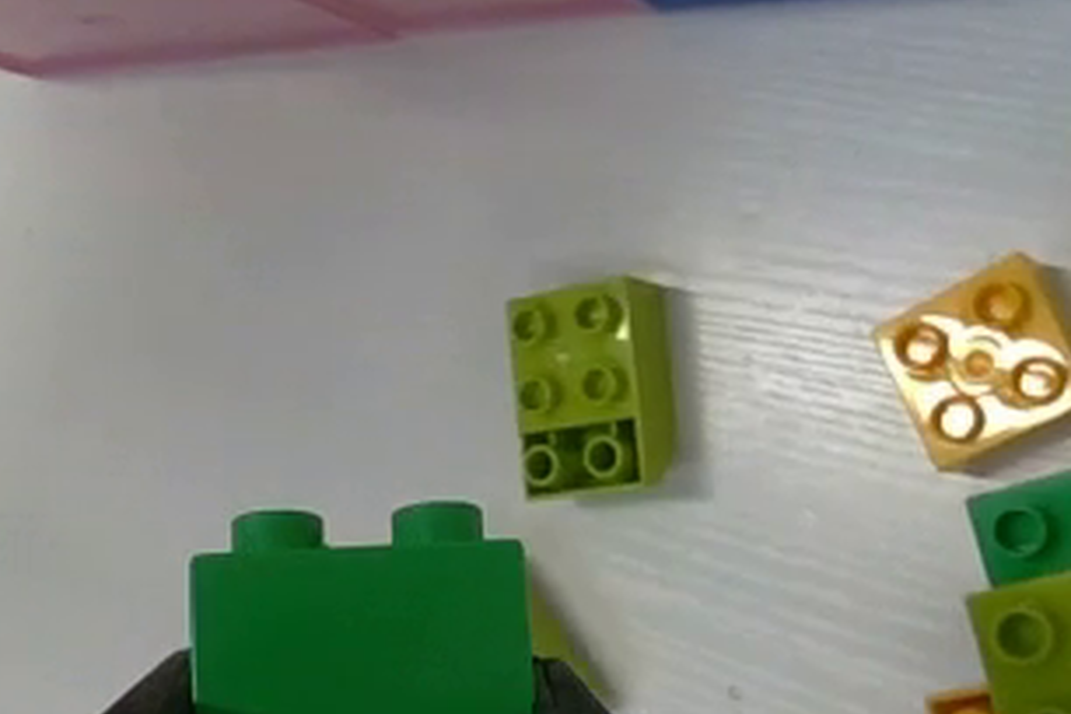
[request] To grasp the lime lego @ (x=593, y=383), what opening width is needed? Use millimeters. No need to be exact.
[reply] roughly 36 mm
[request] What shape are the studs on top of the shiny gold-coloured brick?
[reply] They are round.
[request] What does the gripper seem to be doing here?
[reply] It seems to be holding a green toy brick above a surface with other bricks on it, perhaps to move or stack it.
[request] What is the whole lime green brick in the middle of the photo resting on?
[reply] A whitish surface
